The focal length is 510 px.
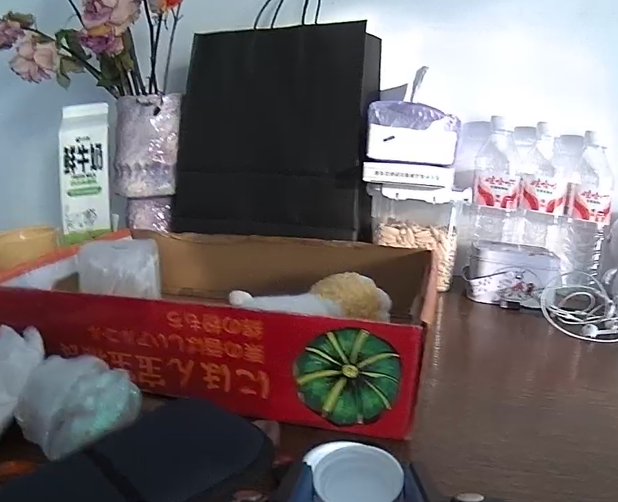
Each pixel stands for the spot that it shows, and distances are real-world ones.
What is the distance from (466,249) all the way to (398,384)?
0.395 metres

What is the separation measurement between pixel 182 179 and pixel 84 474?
553mm

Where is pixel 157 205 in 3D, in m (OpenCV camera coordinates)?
(-0.220, -0.071, 0.723)

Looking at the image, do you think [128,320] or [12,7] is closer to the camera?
[128,320]

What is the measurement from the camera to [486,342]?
43.9 centimetres

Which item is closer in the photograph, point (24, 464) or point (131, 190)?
point (24, 464)

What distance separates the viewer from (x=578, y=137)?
2.002 ft

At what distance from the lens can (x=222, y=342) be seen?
0.287m

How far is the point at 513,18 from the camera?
62.3 cm

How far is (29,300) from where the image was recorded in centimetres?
31.9

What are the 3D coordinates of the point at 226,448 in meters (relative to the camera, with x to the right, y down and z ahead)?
(-0.037, 0.083, 0.207)

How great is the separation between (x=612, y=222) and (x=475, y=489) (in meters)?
0.533

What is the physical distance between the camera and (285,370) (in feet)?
0.920

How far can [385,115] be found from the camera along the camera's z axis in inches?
22.41

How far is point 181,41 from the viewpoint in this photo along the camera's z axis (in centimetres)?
77.6

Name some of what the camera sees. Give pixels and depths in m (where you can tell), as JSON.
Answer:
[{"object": "dark wooden table", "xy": [598, 429], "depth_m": 0.285}, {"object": "white plastic lid", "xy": [357, 481]}]

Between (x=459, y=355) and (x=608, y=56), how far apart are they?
50.1cm

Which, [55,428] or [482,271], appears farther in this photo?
[482,271]
